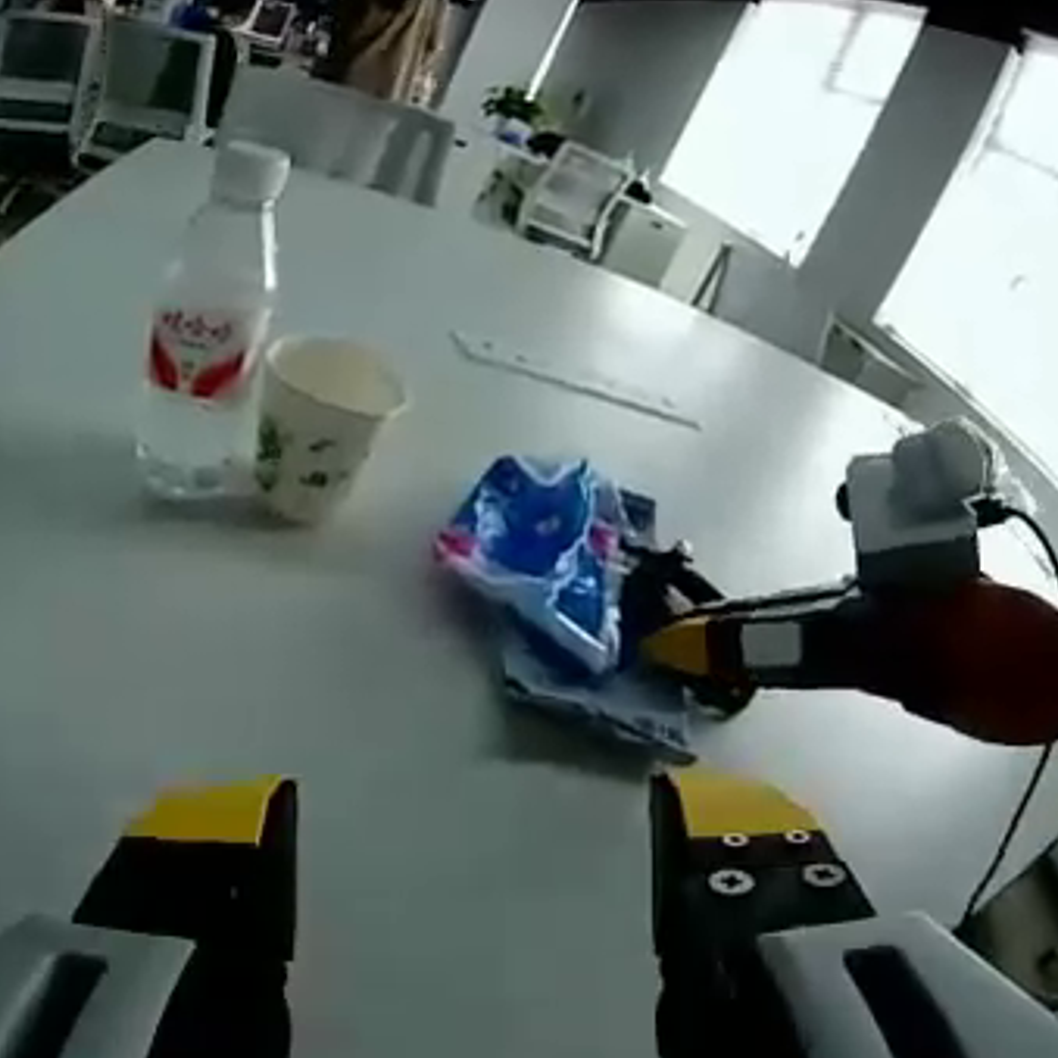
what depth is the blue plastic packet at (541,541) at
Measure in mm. The camera is 361 mm from the blue plastic packet at (541,541).
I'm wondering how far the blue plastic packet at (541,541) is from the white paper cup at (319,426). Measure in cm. Looks like 13.9 cm.
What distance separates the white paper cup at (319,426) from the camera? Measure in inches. Its depth is about 11.6 in.
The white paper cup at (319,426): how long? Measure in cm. I'd put the white paper cup at (319,426) at 9.3 cm.
